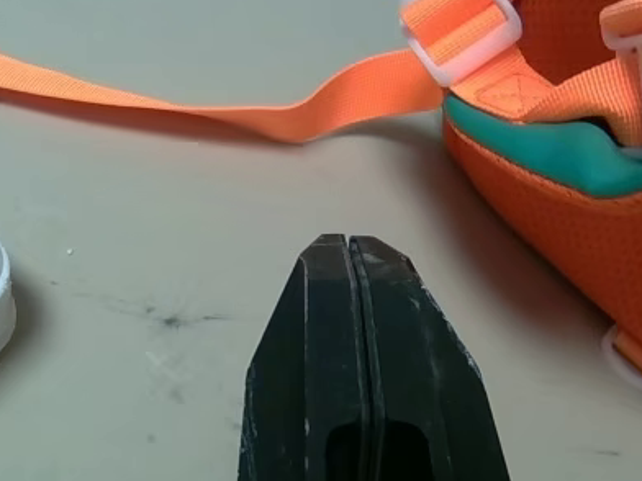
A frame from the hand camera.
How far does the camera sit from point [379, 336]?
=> Roughly 9.2cm.
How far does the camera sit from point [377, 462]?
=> Roughly 8.0cm.
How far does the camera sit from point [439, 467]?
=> Roughly 7.6cm.
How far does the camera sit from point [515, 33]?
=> Roughly 19.3cm.
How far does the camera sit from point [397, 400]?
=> Roughly 8.3cm.
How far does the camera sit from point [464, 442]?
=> Roughly 7.9cm.
